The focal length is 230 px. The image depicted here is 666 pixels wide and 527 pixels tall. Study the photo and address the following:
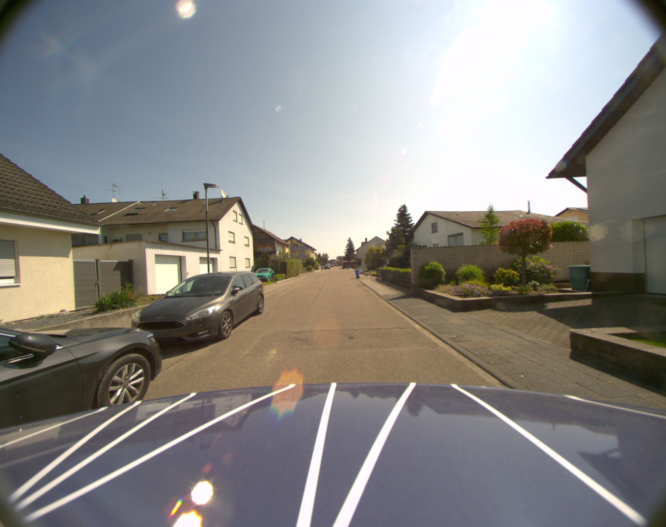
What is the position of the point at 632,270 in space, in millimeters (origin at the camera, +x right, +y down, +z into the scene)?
(8493, 131, 6661)

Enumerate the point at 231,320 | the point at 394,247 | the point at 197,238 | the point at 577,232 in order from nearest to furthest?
the point at 231,320 → the point at 577,232 → the point at 197,238 → the point at 394,247

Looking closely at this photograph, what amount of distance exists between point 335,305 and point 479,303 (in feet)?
16.5

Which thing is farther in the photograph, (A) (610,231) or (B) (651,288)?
(A) (610,231)

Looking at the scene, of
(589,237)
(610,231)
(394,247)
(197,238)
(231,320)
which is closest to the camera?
(231,320)

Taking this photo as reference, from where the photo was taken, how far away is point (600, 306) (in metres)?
6.35

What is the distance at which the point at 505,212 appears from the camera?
1174 inches

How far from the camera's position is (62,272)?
25.5 feet

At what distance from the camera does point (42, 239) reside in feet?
23.8

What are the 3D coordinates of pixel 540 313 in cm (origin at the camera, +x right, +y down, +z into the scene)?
(548, 126, 621)

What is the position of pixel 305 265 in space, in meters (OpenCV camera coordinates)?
(-6.80, -0.10, 54.60)

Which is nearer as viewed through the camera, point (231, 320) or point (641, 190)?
point (231, 320)

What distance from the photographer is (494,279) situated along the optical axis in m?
9.31

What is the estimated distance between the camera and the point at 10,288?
259 inches

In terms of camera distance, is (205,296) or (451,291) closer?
(205,296)

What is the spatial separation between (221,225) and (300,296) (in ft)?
52.4

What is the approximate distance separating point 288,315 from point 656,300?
10.5 metres

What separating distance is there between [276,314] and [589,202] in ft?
36.3

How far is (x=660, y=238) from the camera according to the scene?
6.29m

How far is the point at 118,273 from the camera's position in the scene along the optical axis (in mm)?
9946

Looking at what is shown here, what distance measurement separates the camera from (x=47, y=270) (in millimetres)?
7364

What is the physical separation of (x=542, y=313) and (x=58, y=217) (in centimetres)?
1461

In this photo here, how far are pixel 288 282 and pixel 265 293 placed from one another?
334 inches
